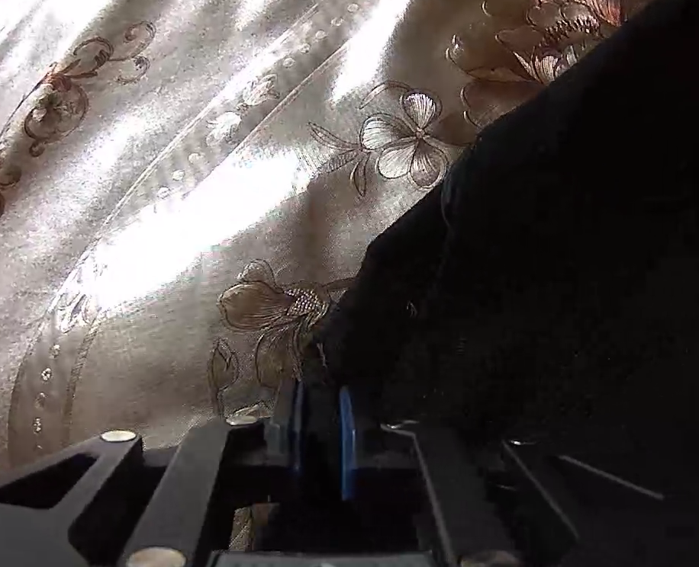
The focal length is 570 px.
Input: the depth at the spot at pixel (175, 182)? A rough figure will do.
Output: Approximately 9 inches.
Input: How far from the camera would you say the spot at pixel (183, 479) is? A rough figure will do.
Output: Approximately 3 inches.
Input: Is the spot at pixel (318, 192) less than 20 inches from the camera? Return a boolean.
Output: True
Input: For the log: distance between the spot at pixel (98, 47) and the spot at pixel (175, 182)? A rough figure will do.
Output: Approximately 5 inches.
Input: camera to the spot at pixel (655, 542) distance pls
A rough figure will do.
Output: Approximately 2 inches.
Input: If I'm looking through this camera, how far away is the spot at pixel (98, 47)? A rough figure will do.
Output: Approximately 11 inches.
